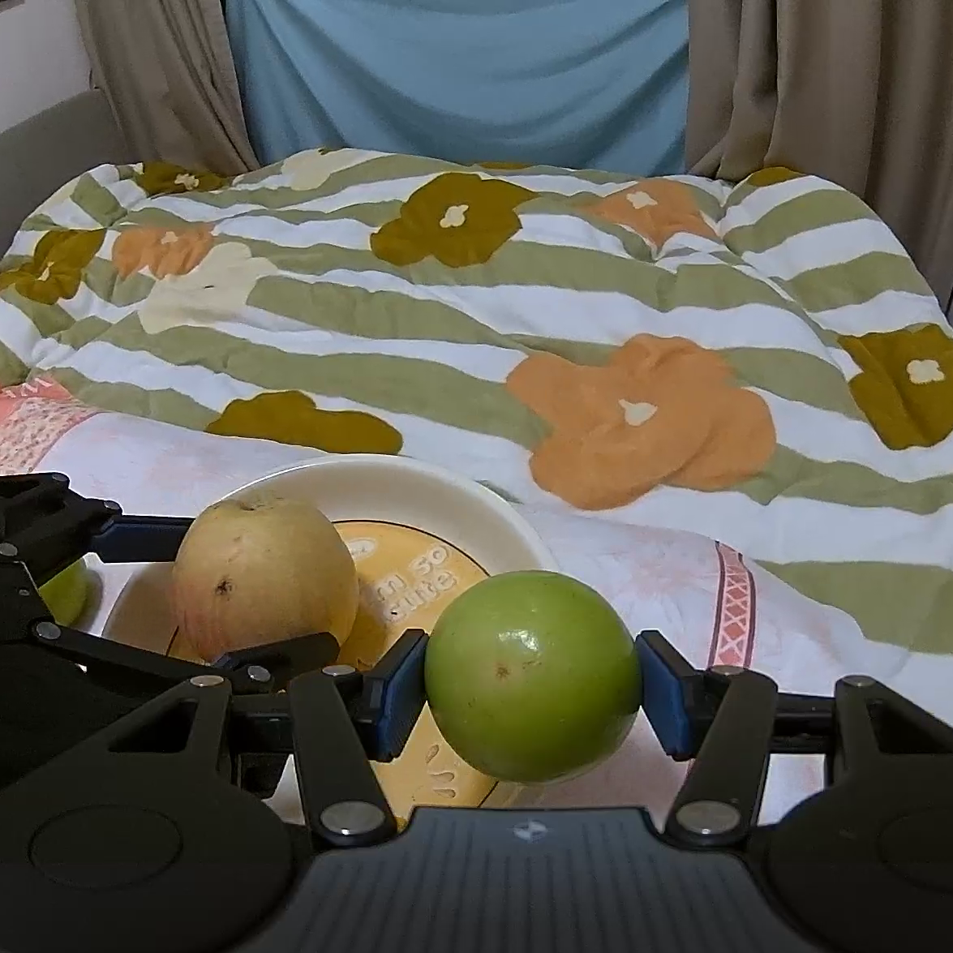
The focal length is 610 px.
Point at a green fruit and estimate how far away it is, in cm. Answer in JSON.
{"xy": [530, 660], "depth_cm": 11.1}
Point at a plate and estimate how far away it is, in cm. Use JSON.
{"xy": [422, 532], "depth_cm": 27.4}
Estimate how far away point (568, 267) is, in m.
0.716
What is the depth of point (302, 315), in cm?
74.9
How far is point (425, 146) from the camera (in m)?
1.293
